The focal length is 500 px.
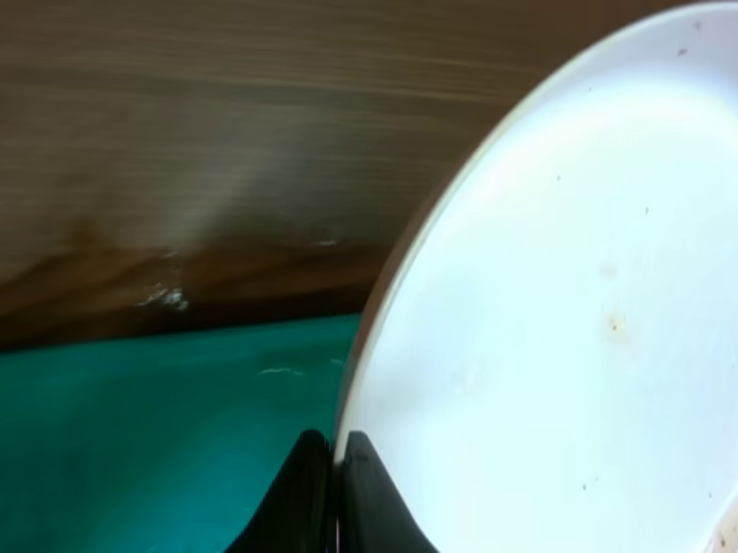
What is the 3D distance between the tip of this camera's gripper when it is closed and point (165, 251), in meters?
0.181

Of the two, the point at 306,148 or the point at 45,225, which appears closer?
the point at 45,225

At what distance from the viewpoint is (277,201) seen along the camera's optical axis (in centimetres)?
26.6

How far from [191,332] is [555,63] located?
0.293 metres

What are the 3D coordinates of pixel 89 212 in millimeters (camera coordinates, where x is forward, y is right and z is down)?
(228, -133, -30)

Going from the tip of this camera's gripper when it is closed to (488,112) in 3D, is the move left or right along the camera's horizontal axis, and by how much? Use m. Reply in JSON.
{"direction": "right", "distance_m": 0.083}

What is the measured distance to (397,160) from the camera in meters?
0.296

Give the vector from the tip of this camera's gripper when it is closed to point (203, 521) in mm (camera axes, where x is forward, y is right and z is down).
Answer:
(152, -76, 91)

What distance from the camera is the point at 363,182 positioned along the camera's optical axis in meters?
0.287

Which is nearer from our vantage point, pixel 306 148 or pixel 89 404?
pixel 89 404

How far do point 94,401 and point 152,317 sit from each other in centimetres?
4.7

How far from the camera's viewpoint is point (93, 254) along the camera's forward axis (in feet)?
0.751

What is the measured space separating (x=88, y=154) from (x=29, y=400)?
0.385 ft

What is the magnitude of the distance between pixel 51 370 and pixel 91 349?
0.063ft

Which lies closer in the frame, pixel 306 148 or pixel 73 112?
pixel 73 112

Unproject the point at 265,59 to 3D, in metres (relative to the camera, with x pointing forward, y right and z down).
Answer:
(0.264, -0.056, -0.117)

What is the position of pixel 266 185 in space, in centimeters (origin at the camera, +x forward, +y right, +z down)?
(26.4, -5.5, -4.9)

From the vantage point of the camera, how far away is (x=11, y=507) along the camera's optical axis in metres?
0.212

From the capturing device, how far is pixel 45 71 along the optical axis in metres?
0.221

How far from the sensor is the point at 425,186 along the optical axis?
0.303m

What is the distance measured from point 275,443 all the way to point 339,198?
0.451 ft

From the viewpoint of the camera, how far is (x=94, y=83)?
229 mm

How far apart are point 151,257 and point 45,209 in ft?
0.169

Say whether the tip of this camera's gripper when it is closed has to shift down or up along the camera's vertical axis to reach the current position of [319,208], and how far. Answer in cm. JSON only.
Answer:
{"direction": "up", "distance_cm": 7.2}

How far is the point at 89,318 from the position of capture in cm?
22.8
